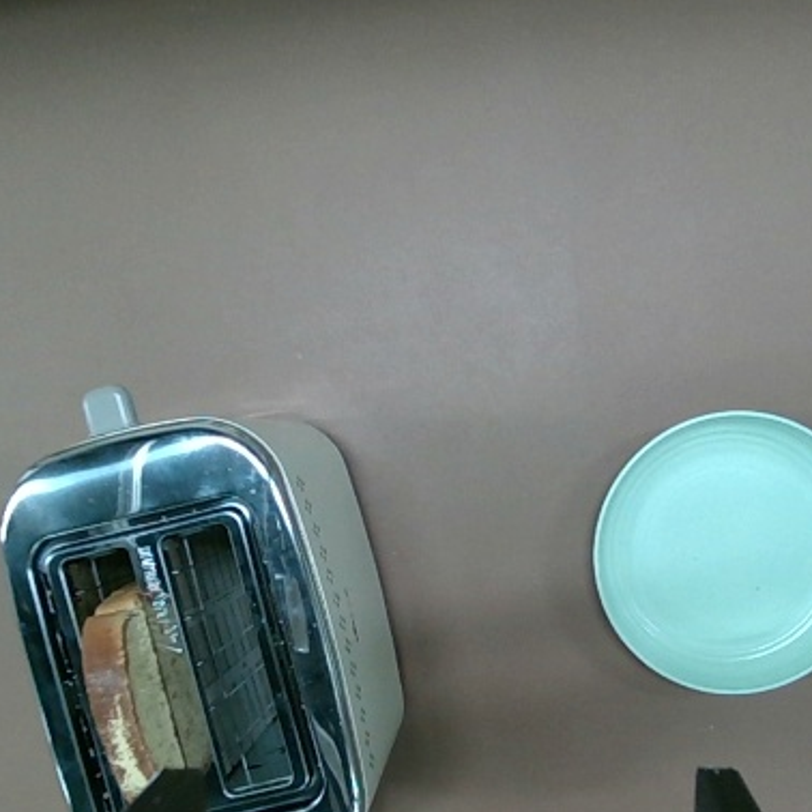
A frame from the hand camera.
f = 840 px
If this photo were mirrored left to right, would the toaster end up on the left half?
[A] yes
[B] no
B
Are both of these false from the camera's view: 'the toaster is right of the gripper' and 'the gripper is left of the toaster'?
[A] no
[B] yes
B
